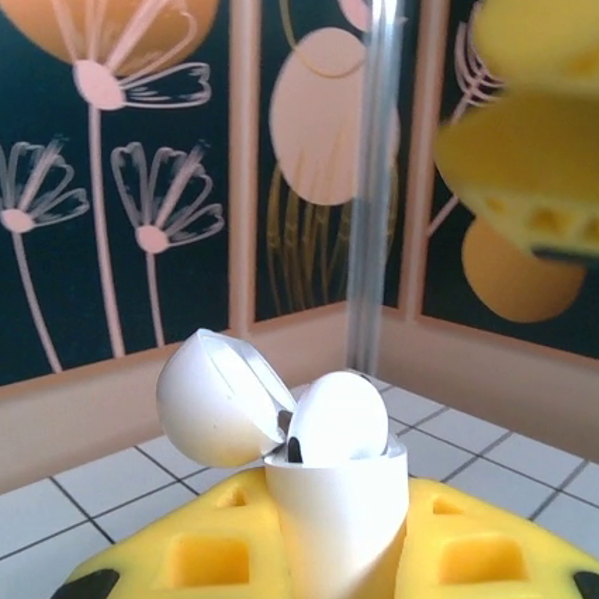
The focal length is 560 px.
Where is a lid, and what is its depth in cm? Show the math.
Location: (224, 397)
Edge pixels: (178, 349), (260, 454)
Span in the image = √((260 - 178)² + (454 - 349)²) = 133 px
Physical span ≈ 1.9 cm
Distance from the camera = focal length × physical span / span in the image = 560 × 1.9 / 133 = 8.0 cm
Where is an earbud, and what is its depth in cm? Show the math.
Location: (340, 421)
Edge pixels: (291, 419), (387, 419)
Span in the image = 387 - 291 = 96 px
Physical span ≈ 1.4 cm
Distance from the camera = focal length × physical span / span in the image = 560 × 1.4 / 96 = 8.2 cm
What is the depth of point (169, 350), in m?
0.699
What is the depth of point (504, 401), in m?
0.824
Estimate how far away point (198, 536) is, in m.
0.068
